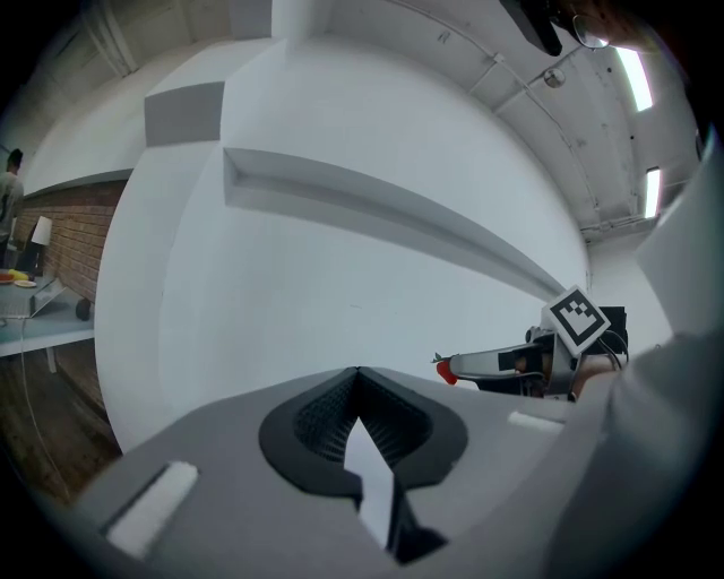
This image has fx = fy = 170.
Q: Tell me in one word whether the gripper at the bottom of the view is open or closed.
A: Closed
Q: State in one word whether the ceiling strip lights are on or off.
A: On
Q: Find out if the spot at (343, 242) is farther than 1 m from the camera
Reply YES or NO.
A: NO
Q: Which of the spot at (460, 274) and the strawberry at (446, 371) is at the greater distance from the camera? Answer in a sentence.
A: Looking at the spot at (460, 274) and the strawberry at (446, 371), the one further back is the spot at (460, 274).
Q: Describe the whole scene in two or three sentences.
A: A wide fisheye view shows a gripper in front of a large white wall with a long recessed ledge. On the right, another gripper-like device with a black-and-white square marker has a small red object at its tip. On the left, a person stands near a table with a lamp by a brick wall, and bright strip lights hang from the ceiling.
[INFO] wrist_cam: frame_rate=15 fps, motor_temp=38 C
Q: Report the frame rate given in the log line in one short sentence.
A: The frame rate is 15 fps.
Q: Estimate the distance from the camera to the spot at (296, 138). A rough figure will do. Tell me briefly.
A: The camera depth at the spot at (296, 138) is 0.44 m.
